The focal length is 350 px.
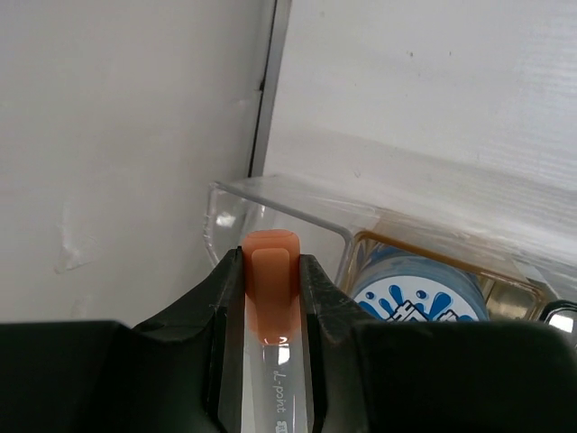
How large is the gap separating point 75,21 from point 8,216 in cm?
8.0

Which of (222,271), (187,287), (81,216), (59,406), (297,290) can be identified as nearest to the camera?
(59,406)

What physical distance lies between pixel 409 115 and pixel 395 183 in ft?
0.128

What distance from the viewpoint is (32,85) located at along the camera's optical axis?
13.0 centimetres

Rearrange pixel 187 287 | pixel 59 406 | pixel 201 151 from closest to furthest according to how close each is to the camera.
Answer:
pixel 59 406, pixel 201 151, pixel 187 287

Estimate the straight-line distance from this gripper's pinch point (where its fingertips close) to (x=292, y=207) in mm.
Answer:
35

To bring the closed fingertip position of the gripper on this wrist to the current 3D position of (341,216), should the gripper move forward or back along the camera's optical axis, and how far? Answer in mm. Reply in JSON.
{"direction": "forward", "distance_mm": 33}

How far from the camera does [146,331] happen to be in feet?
0.223

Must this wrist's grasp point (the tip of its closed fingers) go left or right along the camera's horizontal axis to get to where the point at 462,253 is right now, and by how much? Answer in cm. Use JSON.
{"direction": "right", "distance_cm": 8.6}

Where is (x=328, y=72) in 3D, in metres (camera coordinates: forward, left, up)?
(0.207, -0.022, 0.088)

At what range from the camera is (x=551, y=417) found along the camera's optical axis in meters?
0.029

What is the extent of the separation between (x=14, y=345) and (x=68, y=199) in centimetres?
14.6

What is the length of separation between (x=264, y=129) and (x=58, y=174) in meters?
0.159

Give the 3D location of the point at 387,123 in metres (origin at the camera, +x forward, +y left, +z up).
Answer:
(0.202, -0.055, 0.057)

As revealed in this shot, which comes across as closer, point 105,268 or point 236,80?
point 105,268

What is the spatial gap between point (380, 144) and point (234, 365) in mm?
153

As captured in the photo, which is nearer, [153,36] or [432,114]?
[153,36]

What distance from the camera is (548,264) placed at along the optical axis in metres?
0.187

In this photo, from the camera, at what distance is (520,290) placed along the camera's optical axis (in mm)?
144

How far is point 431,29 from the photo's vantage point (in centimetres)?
18.2

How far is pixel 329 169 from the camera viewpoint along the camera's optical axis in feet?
0.727

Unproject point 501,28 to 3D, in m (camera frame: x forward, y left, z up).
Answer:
(0.172, -0.104, 0.095)

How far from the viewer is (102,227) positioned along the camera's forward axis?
180mm

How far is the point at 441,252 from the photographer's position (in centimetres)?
15.3

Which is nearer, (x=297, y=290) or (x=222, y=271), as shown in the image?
(x=222, y=271)

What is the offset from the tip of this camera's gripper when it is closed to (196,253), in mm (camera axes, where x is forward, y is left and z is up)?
(115, 65, -7)

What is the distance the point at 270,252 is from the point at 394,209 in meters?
0.110
